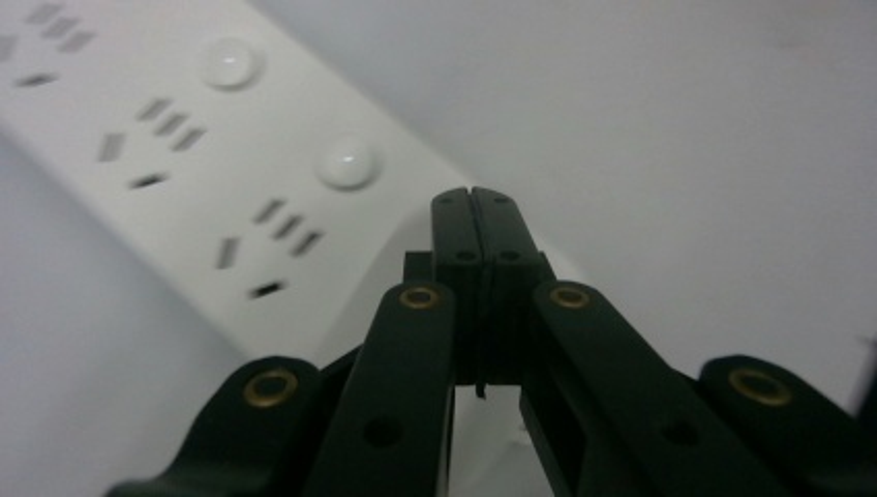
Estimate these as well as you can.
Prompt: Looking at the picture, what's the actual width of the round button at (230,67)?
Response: About 1.4 centimeters

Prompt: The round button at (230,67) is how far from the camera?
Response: About 11.7 centimeters

